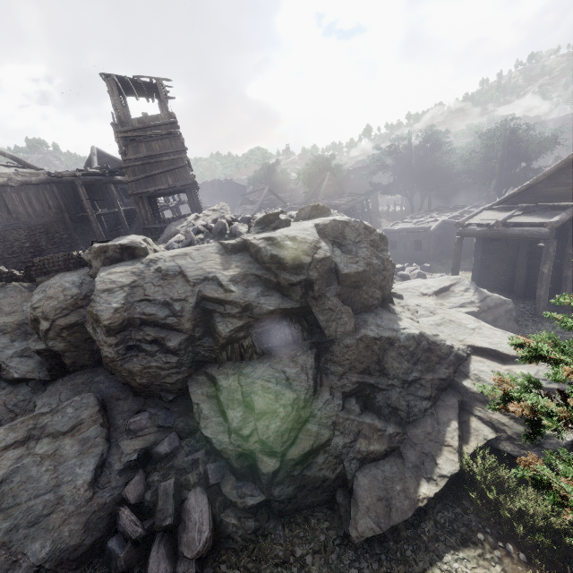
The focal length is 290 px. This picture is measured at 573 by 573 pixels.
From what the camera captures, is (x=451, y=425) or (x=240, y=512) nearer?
(x=240, y=512)

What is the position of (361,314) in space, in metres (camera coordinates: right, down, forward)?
(2.66, 1.00, 10.19)

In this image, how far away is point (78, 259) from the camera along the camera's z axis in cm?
1249

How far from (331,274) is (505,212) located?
13.6 m

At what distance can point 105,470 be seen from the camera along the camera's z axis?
788 cm

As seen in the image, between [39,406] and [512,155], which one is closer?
[39,406]

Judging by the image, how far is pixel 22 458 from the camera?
7.14 meters

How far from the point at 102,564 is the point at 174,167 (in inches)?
673

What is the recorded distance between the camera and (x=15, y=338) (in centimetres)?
1125

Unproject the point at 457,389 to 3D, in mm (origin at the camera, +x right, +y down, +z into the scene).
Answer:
(5391, 3251, 9008)

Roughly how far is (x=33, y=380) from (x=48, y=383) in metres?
0.57

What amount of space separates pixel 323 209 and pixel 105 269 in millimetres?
8345

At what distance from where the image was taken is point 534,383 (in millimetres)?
4242

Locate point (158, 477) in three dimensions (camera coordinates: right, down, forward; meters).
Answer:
(-3.45, 5.13, 7.69)

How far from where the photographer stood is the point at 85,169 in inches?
785

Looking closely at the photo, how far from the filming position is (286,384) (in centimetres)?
791

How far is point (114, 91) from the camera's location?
1565 centimetres

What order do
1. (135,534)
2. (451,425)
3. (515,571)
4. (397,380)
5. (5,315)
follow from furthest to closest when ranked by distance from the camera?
(5,315) > (397,380) > (451,425) > (135,534) > (515,571)

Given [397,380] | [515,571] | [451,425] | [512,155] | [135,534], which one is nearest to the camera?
[515,571]

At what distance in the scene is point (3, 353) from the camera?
35.6ft

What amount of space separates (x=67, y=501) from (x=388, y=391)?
8.94 meters

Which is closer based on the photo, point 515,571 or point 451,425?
point 515,571

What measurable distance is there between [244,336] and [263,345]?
2.29ft
